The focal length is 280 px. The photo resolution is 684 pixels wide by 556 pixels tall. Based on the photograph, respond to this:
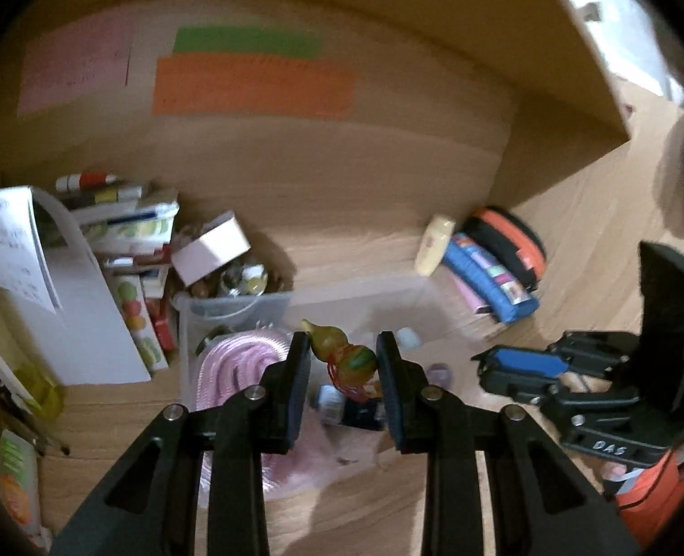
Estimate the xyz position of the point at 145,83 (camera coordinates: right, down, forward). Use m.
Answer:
(-0.180, -0.174, 0.156)

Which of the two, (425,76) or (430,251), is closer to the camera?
(425,76)

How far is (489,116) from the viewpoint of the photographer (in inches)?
13.47

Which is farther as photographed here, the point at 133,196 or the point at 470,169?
the point at 470,169

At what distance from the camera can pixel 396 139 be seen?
1.037ft

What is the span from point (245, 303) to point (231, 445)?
7.08 inches

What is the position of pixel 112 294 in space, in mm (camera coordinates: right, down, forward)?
(-178, 15, 160)

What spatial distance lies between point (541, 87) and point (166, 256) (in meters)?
0.514

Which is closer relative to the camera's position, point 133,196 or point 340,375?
point 340,375

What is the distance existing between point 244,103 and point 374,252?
28.3cm

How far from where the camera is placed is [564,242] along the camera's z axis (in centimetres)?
33.2

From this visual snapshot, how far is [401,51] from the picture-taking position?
23.7 cm

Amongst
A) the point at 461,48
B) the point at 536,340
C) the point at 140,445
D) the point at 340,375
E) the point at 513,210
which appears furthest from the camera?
the point at 513,210

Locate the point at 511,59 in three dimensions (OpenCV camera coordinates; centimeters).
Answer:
(20.7, -26.3, 20.8)

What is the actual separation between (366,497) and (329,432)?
8.2cm

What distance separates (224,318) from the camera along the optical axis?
0.227 meters

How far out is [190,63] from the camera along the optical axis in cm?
16.6

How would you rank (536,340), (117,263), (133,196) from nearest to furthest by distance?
(117,263) → (133,196) → (536,340)

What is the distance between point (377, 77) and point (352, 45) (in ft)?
0.162

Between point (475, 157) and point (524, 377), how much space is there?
0.380 meters

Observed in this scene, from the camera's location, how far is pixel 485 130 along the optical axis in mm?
358

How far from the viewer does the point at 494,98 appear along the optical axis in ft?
1.057

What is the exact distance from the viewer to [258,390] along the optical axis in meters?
0.078
